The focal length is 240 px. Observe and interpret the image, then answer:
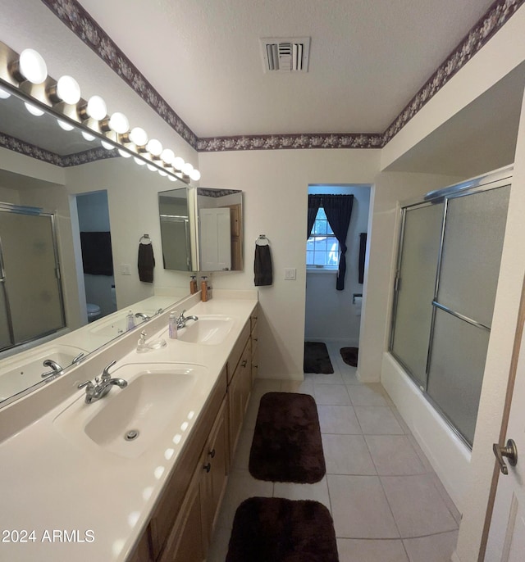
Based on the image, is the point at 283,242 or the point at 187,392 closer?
the point at 187,392

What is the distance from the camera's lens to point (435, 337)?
1.72 m

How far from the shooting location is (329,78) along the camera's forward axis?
1.42 meters

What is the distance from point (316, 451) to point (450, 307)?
1324mm

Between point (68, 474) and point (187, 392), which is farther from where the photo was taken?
point (187, 392)

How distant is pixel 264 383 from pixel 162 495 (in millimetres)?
1978

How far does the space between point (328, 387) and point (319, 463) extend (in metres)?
0.89

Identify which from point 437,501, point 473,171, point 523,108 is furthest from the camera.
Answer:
point 473,171

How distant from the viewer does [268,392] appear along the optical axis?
2.35 metres

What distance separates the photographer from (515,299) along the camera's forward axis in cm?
82

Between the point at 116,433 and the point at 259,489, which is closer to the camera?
the point at 116,433

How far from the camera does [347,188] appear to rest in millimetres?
3195

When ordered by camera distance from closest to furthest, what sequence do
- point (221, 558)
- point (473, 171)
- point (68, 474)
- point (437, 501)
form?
point (68, 474) → point (221, 558) → point (437, 501) → point (473, 171)

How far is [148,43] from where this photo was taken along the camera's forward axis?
119 centimetres

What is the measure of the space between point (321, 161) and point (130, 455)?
2.37 m

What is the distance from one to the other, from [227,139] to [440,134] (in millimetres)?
1629

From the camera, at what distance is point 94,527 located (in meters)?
0.52

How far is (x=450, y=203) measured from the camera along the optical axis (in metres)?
1.59

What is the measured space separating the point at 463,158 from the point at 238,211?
72.8 inches

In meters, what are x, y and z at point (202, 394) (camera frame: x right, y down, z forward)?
(-0.24, 0.46, 0.98)

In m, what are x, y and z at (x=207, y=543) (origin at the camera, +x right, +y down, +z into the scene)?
(-0.23, 1.13, 1.04)

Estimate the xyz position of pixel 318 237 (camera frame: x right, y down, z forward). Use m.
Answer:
(0.80, -0.62, 3.43)

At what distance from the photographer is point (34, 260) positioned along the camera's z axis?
35.4 inches
